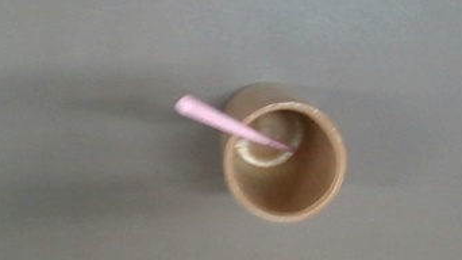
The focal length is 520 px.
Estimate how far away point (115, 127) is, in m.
0.463
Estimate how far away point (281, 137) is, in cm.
46.3
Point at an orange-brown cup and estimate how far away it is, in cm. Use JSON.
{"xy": [284, 187], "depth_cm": 42.9}
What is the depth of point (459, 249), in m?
0.514
